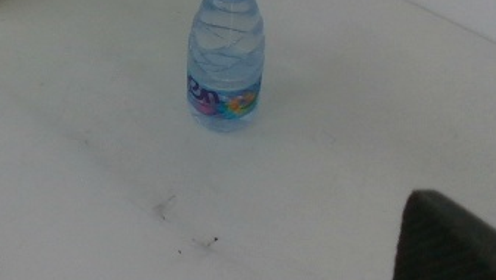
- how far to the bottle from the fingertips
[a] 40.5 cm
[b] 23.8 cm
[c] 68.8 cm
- [a]
